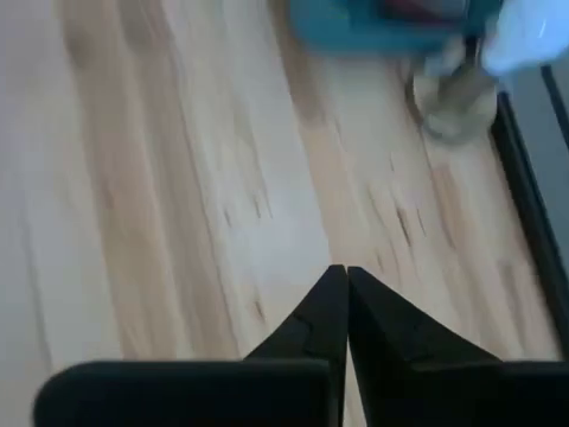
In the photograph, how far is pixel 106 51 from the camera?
1.021 feet

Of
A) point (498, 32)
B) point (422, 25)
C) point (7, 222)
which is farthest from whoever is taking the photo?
point (422, 25)

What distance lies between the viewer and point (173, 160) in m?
0.313

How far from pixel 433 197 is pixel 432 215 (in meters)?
0.018

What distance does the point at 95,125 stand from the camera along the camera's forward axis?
300 millimetres

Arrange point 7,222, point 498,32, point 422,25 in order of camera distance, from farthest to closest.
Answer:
1. point 422,25
2. point 498,32
3. point 7,222

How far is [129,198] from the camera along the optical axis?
0.299 metres

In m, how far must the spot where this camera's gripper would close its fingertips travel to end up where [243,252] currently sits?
0.215

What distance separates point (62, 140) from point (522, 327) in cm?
45.3

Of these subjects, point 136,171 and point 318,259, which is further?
point 318,259

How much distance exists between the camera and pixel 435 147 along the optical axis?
38.7cm

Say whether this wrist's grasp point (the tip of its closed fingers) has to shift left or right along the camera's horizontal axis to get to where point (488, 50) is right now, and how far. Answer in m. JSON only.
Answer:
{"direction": "right", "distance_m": 0.154}

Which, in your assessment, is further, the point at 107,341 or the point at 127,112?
the point at 127,112

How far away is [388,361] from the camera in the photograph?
0.220 feet

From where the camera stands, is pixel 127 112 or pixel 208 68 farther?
pixel 208 68

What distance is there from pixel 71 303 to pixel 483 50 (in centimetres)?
37.9

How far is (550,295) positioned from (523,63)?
24.9cm

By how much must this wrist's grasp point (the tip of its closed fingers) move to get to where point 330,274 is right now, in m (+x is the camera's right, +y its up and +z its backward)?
(-0.006, 0.003, 0.010)

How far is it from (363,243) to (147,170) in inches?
7.56

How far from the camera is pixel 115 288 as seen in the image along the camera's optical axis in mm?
287

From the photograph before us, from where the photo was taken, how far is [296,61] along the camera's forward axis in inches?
14.08

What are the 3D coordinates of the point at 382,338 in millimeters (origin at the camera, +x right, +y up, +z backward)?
(18, -23, -69)

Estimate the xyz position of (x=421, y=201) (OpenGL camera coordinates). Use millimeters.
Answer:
(135, 12, -373)

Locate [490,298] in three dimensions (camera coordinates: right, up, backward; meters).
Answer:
(0.209, -0.086, -0.378)

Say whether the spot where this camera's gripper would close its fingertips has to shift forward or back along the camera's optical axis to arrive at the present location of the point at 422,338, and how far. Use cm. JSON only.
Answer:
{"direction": "back", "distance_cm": 4.4}

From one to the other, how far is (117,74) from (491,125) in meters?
0.372

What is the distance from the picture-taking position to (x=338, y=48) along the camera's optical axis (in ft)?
1.188
